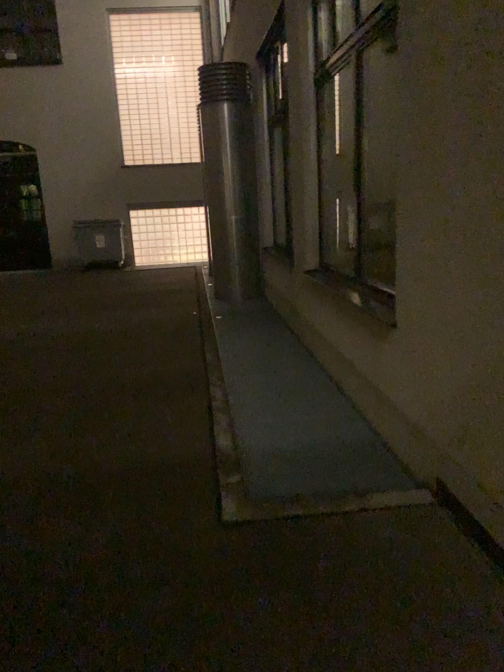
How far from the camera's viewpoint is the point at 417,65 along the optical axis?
2.67 meters

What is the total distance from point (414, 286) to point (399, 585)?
4.75 feet

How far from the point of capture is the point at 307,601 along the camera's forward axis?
86.7 inches

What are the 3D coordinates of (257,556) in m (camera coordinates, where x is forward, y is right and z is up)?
(2.49, 0.03, -1.02)

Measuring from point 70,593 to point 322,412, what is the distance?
86.8 inches

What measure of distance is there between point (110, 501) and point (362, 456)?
148 centimetres

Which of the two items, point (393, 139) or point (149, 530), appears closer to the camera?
point (149, 530)

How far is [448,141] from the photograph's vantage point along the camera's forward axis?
7.86 feet

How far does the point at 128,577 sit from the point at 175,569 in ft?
0.68

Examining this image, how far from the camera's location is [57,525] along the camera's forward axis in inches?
113

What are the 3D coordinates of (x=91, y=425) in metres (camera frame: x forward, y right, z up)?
(4.16, -1.19, -0.72)

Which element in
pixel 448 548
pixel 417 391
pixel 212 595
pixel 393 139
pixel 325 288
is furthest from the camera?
pixel 325 288

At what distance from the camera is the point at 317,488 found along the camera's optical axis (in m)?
3.01

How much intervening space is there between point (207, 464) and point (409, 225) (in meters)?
1.81

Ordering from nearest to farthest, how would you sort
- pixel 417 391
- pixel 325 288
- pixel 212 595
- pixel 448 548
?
pixel 212 595 → pixel 448 548 → pixel 417 391 → pixel 325 288

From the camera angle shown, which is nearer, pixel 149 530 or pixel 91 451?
pixel 149 530

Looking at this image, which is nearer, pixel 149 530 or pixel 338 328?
pixel 149 530

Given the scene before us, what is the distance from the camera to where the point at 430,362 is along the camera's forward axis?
9.06 feet

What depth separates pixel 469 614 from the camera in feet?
6.73

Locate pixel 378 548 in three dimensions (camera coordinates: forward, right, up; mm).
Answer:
(2482, 567, -982)

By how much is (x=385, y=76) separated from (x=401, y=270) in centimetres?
229

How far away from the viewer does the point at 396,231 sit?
310 cm

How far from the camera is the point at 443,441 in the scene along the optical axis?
2672mm
